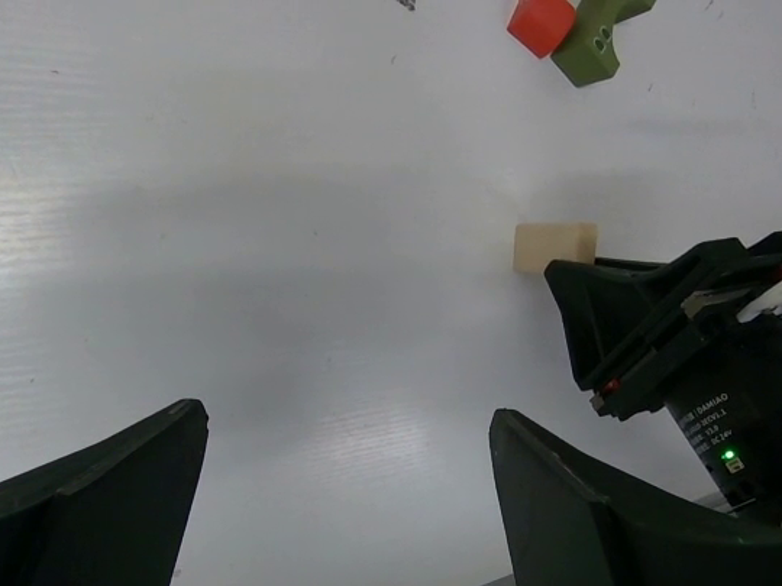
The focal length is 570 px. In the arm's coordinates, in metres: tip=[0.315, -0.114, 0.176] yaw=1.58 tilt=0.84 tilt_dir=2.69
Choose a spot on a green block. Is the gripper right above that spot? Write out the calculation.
Green block: pixel (588, 58)
Spot straight below the gripper: (216, 339)
Offset right in the image ≈ 0.218 m
Offset up in the image ≈ 0.163 m
Image right, in the arm's axes = (cos(yaw), sin(yaw)) = (cos(1.58), sin(1.58)) = (-0.009, 1.000)
Image up, in the arm's axes = (-sin(yaw), cos(yaw)) = (-1.000, -0.009)
Move = offset right × image right + offset up × image up = 0.218 × (-0.009, 1.000) + 0.163 × (-1.000, -0.009) = (-0.165, 0.217) m
New position = tip + move = (0.315, -0.114) + (-0.165, 0.217) = (0.150, 0.103) m
Distance to move = √((-0.165)² + 0.217²) = 0.273 m
Lined up (within 0.02 m)? 0.273 ≥ 0.02, so no
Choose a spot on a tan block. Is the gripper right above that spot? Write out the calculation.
Tan block: pixel (543, 245)
Spot straight below the gripper: (216, 339)
Offset right in the image ≈ 0.190 m
Offset up in the image ≈ 0.051 m
Image right, in the arm's axes = (cos(yaw), sin(yaw)) = (cos(1.58), sin(1.58)) = (-0.009, 1.000)
Image up, in the arm's axes = (-sin(yaw), cos(yaw)) = (-1.000, -0.009)
Move = offset right × image right + offset up × image up = 0.190 × (-0.009, 1.000) + 0.051 × (-1.000, -0.009) = (-0.053, 0.190) m
New position = tip + move = (0.315, -0.114) + (-0.053, 0.190) = (0.262, 0.076) m
Distance to move = √((-0.053)² + 0.190²) = 0.197 m
Lined up (within 0.02 m)? 0.197 ≥ 0.02, so no
